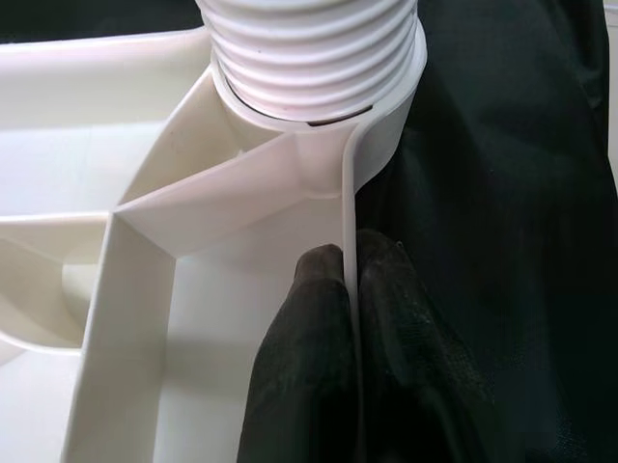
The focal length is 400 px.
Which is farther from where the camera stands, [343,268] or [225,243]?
[225,243]

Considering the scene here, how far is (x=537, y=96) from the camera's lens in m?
0.169

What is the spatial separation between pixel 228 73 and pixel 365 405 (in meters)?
0.088

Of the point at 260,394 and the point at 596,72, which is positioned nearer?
the point at 260,394

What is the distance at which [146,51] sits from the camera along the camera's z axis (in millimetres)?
145

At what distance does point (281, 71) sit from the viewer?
94mm

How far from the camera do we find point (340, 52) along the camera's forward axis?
0.088m

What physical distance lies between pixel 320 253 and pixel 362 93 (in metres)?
0.044

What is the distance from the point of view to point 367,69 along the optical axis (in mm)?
94

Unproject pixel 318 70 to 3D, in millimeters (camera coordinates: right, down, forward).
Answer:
(1, -38, 92)

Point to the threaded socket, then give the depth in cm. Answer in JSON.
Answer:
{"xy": [315, 59], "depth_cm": 8.9}

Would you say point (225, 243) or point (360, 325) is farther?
point (225, 243)

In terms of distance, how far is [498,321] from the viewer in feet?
0.448

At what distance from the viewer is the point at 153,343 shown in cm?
13.1

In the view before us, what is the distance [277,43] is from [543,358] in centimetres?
12.8

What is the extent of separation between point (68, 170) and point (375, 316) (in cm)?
17.3

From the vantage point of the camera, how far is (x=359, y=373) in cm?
6.4

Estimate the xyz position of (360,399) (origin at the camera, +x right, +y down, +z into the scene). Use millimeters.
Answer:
(8, 27, 62)
